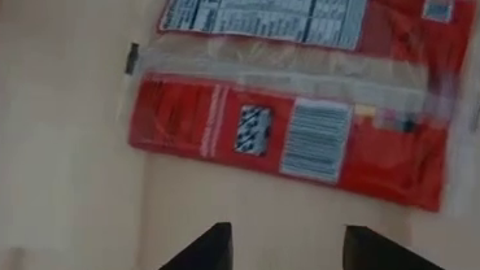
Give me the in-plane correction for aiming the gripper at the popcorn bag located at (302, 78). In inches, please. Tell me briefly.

0.5 inches right and 1.1 inches up, then it's aligned.

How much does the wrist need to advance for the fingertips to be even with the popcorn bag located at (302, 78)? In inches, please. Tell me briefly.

4.8 inches from the fingertips.

